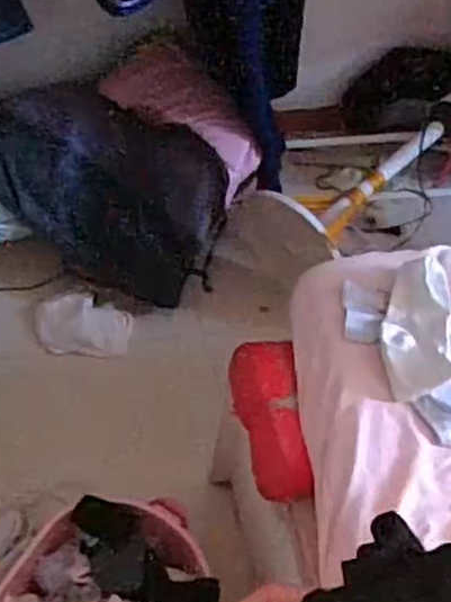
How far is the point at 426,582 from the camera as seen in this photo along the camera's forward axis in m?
0.346

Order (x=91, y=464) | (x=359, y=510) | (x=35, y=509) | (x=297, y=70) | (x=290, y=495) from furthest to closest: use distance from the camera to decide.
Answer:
(x=297, y=70) → (x=91, y=464) → (x=35, y=509) → (x=290, y=495) → (x=359, y=510)

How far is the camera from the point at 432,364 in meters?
0.887

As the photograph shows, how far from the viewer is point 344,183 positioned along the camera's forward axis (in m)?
2.046

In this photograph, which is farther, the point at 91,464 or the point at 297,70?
the point at 297,70

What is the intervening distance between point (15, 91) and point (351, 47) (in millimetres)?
792

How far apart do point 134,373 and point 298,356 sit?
0.743 metres

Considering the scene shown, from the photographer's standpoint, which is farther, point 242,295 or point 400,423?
point 242,295

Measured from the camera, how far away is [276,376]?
0.999 m

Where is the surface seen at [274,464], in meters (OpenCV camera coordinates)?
(0.063, 0.209, 0.997)

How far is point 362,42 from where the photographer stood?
1.838m

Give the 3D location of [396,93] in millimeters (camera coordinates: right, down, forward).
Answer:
(407, -494, 1890)

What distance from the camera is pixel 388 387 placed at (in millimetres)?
911

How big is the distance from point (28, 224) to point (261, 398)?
84.8cm

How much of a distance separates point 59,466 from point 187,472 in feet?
0.875

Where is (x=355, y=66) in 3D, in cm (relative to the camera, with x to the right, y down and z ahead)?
(30.8, -55.6, 187.4)

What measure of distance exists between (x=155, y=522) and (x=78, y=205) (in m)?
0.742

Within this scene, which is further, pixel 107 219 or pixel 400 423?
pixel 107 219

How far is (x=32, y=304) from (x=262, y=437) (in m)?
0.839

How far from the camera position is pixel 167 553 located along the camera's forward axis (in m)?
1.206

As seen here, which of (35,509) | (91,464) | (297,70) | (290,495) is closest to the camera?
(290,495)

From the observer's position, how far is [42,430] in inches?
64.39

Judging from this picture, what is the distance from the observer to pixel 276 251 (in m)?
1.694
